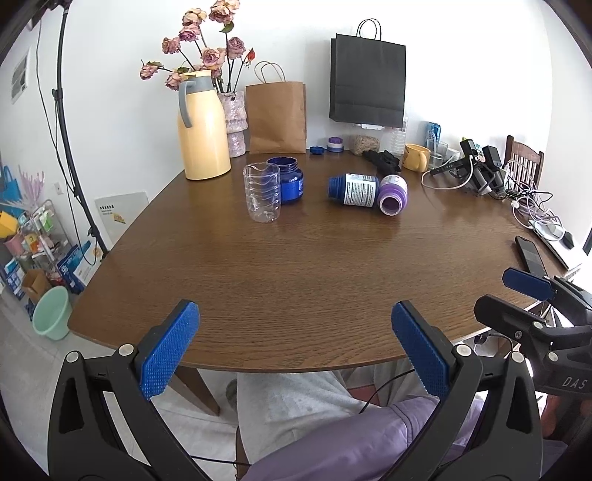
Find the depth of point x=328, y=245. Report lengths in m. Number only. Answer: 0.357
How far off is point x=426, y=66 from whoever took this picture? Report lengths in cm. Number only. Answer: 61.3
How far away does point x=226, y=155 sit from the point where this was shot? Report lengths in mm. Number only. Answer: 615
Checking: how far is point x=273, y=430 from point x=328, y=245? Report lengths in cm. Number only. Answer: 29.8
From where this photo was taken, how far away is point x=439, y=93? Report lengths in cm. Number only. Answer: 67.5
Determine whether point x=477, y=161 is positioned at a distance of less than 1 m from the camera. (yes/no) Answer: Yes.
